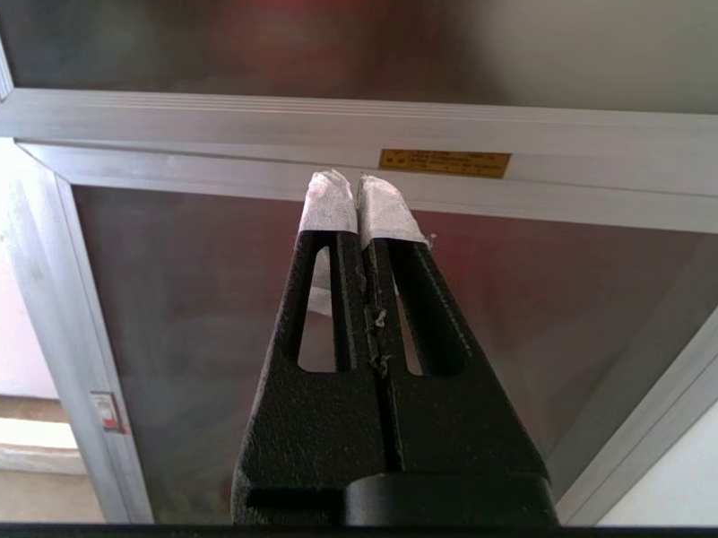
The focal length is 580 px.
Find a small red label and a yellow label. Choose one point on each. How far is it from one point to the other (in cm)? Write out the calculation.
Small red label: pixel (107, 410), depth: about 65.0 cm
Yellow label: pixel (444, 162), depth: about 40.0 cm
Difference in the image plane: about 40.9 cm
Depth difference = 65.0 - 40.0 = 25.0 cm
Straight-line distance = sqrt(difference in the image plane^2 + depth difference^2) = sqrt(40.9^2 + 25.0^2) = 47.9 cm
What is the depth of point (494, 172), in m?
0.402
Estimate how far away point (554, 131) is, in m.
0.377
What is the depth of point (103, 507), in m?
0.827
